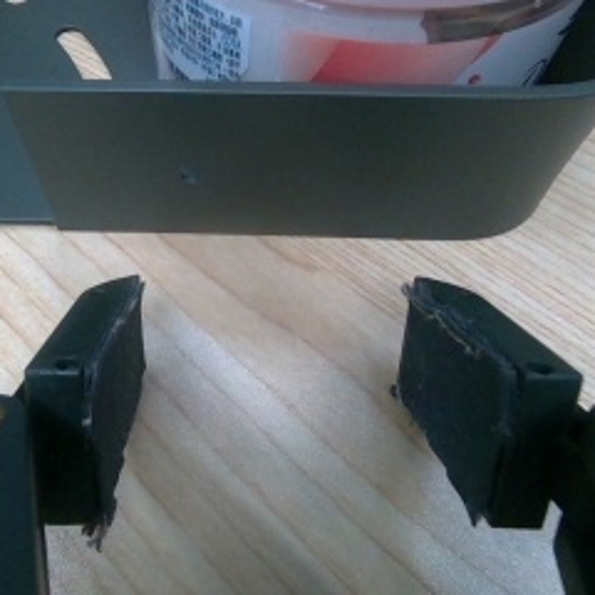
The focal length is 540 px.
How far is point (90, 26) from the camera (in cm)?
16.6
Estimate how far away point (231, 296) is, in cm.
11.9
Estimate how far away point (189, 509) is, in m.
0.097
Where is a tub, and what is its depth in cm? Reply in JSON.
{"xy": [340, 38], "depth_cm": 8.8}
